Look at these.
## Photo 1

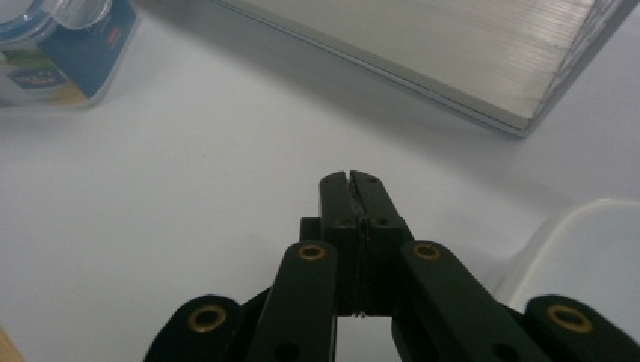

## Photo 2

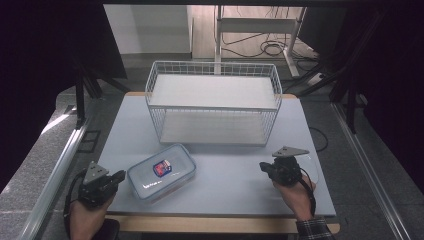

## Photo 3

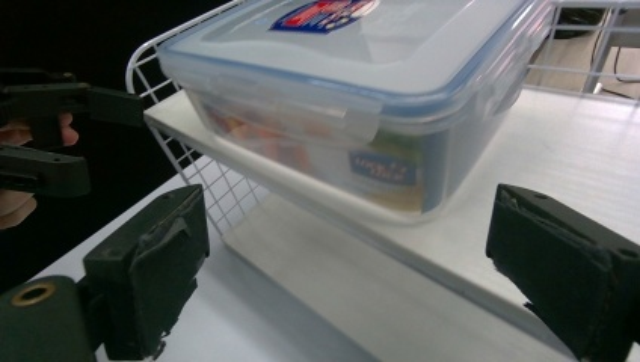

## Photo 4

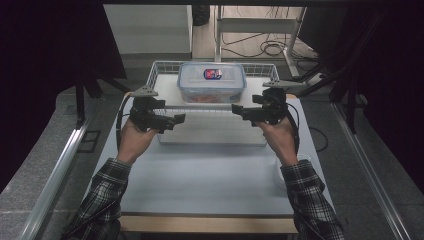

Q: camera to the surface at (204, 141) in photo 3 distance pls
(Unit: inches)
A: The depth is 9.6 inches.
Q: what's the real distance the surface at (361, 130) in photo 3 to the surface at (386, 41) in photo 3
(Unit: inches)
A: Just about 1.8 inches.
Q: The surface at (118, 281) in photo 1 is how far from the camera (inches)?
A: It's about 6.7 inches away.
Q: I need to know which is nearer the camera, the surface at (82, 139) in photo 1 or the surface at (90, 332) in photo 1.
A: The surface at (90, 332) in photo 1 is closest.
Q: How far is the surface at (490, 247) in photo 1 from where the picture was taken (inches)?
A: 6.5 inches, roughly.
